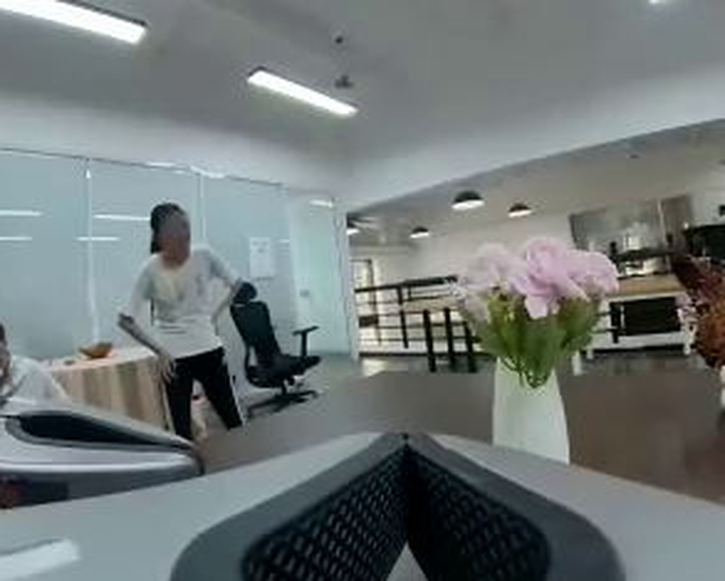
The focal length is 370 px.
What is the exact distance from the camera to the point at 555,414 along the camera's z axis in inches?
12.27

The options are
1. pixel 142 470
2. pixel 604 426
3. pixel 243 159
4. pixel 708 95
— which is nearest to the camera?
pixel 142 470

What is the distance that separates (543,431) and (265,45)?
4046 mm

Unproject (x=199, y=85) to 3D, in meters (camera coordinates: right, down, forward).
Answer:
(-1.813, -2.155, 3.552)

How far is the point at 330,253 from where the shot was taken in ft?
15.934

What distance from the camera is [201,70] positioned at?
136.79 inches

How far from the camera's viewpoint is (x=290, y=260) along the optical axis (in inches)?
171.19

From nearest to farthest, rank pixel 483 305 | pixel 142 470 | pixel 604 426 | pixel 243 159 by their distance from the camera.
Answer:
pixel 142 470 < pixel 483 305 < pixel 604 426 < pixel 243 159

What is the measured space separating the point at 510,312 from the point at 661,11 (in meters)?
4.362

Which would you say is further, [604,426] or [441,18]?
[441,18]

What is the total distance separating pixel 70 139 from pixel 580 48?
16.028 ft

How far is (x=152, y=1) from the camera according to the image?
7.927 ft

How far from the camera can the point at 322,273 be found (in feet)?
15.571

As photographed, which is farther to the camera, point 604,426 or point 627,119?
point 627,119

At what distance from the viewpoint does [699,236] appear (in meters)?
1.445

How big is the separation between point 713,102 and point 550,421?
12.985 feet

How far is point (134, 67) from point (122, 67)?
127mm

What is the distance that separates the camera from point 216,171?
3692 mm

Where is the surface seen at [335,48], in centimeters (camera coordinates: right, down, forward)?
(-34.1, -253.2, 345.8)

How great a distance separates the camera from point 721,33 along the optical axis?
6.649 ft

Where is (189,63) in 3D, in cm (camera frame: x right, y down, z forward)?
(-183.9, -227.1, 329.1)

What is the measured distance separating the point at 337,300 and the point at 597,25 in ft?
14.483

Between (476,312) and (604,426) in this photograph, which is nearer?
(476,312)
